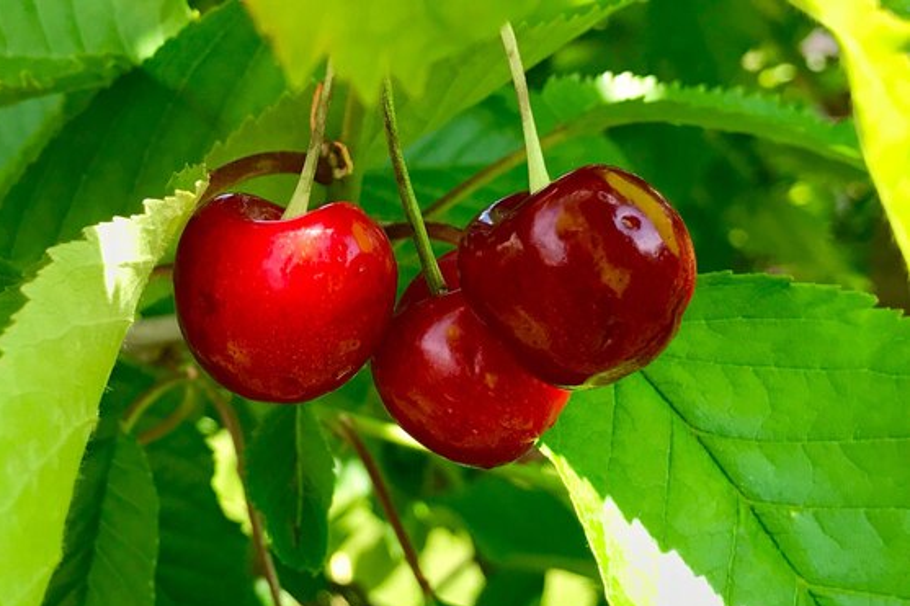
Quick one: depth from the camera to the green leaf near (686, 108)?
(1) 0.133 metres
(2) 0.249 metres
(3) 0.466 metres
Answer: 2
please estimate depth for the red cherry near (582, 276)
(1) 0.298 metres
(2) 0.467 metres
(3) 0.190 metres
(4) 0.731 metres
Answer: 3
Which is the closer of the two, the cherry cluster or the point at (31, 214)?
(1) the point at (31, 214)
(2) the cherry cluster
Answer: 2
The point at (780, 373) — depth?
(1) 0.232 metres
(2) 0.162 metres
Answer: 1
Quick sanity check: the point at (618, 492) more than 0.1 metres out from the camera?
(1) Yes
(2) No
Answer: 1
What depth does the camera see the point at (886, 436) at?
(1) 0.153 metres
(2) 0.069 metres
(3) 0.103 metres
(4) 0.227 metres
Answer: 4
